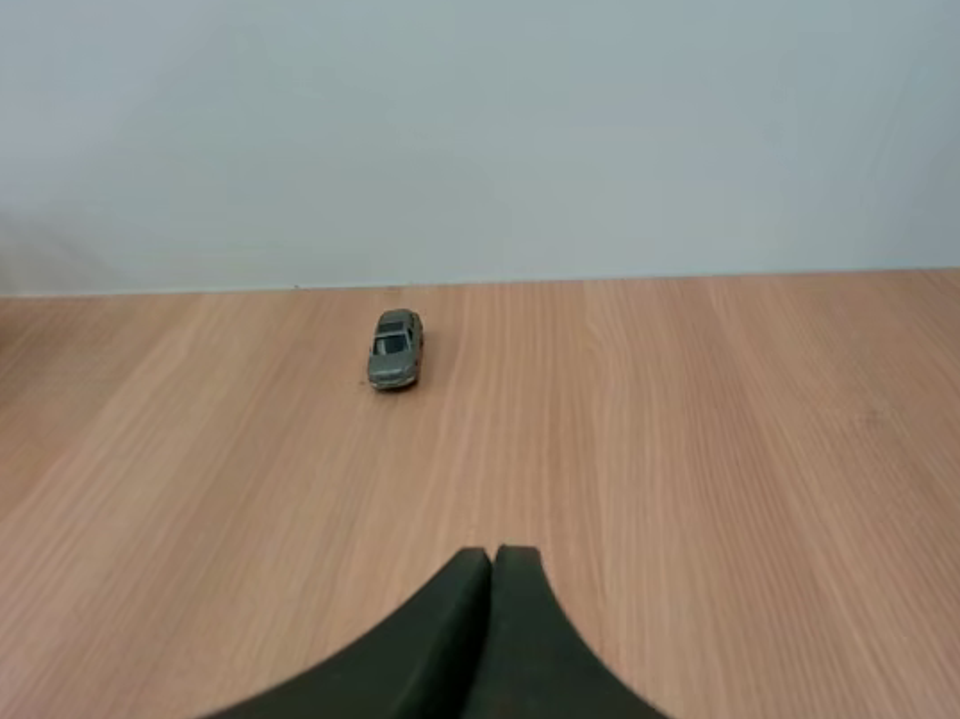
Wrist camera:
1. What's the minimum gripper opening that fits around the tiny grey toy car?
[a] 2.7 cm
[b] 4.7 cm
[a] 2.7 cm
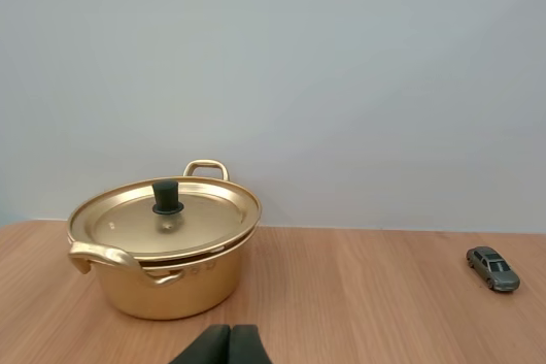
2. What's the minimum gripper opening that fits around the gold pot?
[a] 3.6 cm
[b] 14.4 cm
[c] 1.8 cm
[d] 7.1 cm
[b] 14.4 cm
